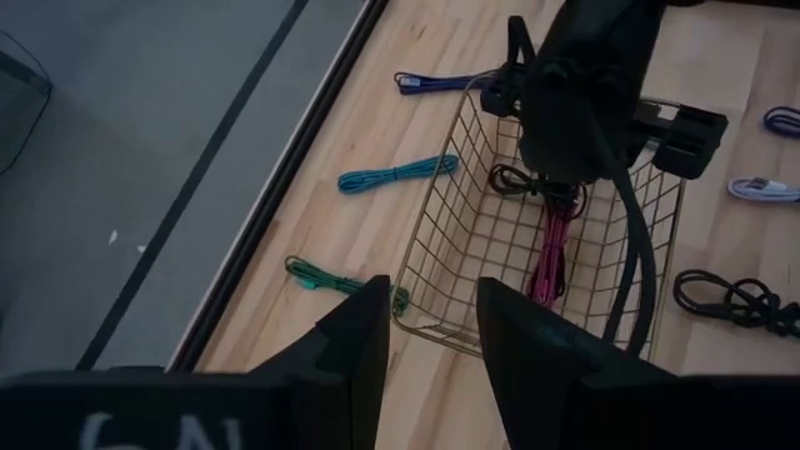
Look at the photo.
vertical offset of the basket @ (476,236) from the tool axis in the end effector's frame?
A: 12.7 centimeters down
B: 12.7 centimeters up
A
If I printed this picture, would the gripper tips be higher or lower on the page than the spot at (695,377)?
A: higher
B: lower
A
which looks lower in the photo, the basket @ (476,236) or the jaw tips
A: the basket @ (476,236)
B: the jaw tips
B
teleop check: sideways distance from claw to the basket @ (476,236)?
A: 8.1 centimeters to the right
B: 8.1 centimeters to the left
A
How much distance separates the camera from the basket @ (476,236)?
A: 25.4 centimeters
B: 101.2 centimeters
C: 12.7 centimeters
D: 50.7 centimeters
D
